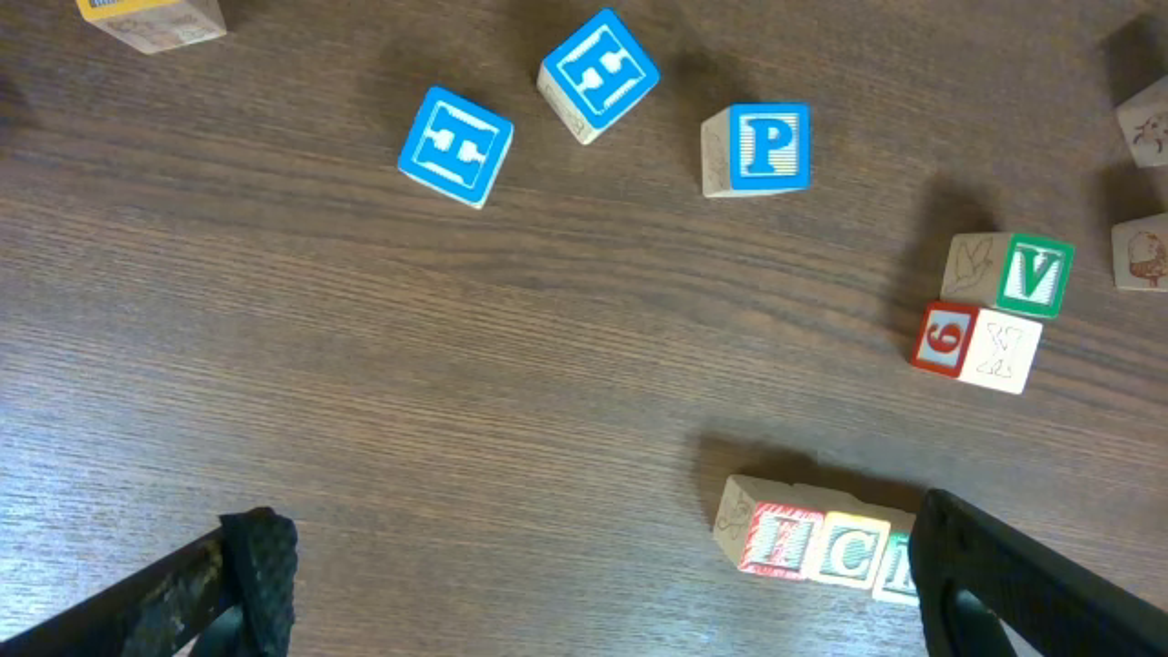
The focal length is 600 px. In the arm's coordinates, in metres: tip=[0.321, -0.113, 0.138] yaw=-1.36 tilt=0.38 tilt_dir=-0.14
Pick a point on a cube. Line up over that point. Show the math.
Cube: pixel (597, 72)
Where the gripper would land: (531, 376)
Gap right in the image ≈ 0.021 m
Gap up in the image ≈ 0.110 m
Image right, in the arm's axes = (cos(yaw), sin(yaw)) = (cos(-1.36), sin(-1.36)) = (0.209, -0.978)
Image up, in the arm's axes = (-sin(yaw), cos(yaw)) = (0.978, 0.209)
Move = gap right × image right + gap up × image up = 0.021 × (0.209, -0.978) + 0.110 × (0.978, 0.209) = (0.112, 0.002) m
Target = tip + move = (0.321, -0.113) + (0.112, 0.002) = (0.433, -0.111) m
Distance to move = √(0.112² + 0.002²) = 0.112 m
Lined up already (within 0.02 m)? 0.112 ≥ 0.02, so no
